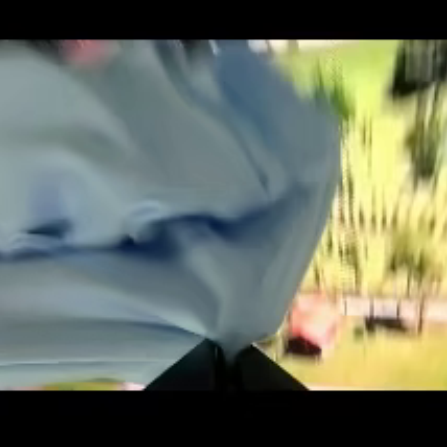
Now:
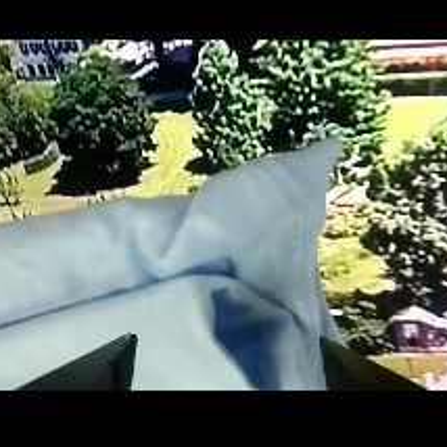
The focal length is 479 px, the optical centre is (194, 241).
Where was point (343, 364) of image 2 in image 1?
on the gripper
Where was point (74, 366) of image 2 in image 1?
on the gripper
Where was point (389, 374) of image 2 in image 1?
on the gripper
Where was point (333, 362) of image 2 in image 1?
on the gripper
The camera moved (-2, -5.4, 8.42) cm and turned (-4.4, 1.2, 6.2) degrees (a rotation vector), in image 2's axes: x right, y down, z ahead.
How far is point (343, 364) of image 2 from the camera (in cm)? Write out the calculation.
In image 1: it moves with the camera, so can't triangulate
Estimated depth ≈ 16.3 cm
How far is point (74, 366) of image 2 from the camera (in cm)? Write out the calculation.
In image 1: it moves with the camera, so can't triangulate
Estimated depth ≈ 15.6 cm
